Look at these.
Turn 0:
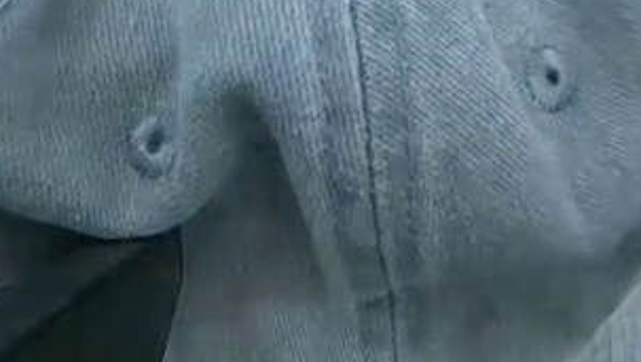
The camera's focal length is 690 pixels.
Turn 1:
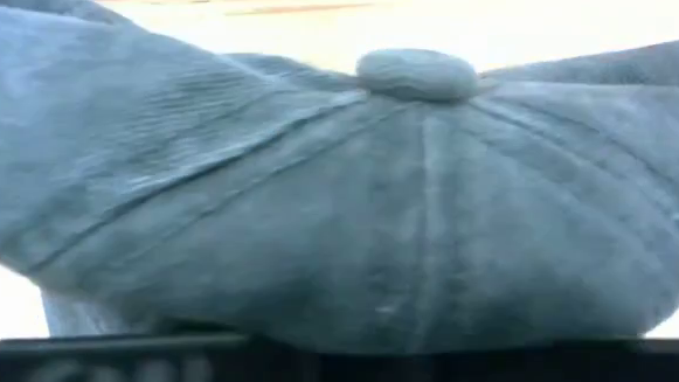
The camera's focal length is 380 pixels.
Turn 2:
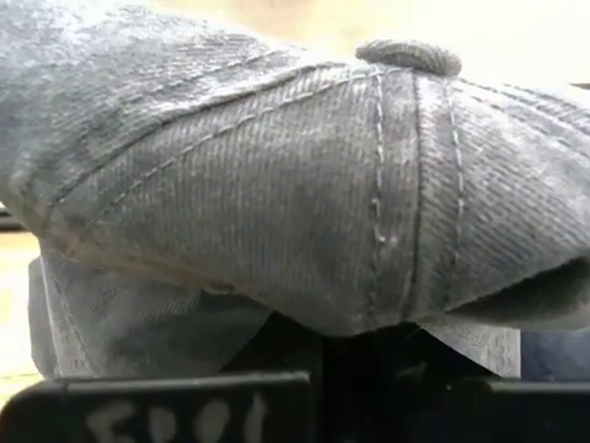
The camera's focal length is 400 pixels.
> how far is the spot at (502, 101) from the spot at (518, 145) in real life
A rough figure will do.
~10 millimetres.
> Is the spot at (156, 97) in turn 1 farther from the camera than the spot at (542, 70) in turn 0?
Nope.
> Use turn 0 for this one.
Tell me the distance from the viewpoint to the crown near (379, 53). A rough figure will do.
~83 millimetres.
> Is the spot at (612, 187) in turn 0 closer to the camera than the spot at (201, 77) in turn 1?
Nope.
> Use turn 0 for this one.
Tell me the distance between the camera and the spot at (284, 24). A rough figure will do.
~82 millimetres.
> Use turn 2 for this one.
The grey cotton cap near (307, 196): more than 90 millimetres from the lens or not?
Nope.
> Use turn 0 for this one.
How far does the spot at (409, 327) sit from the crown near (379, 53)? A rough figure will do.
~42 millimetres.
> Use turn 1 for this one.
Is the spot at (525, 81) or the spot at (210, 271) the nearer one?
The spot at (210, 271).
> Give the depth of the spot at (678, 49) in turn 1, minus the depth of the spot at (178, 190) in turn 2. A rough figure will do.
23 millimetres.
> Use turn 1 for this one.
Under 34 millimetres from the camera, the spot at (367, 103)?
Nope.
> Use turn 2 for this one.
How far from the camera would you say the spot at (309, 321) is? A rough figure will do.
~72 millimetres.
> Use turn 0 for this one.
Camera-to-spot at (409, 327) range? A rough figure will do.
~102 millimetres.
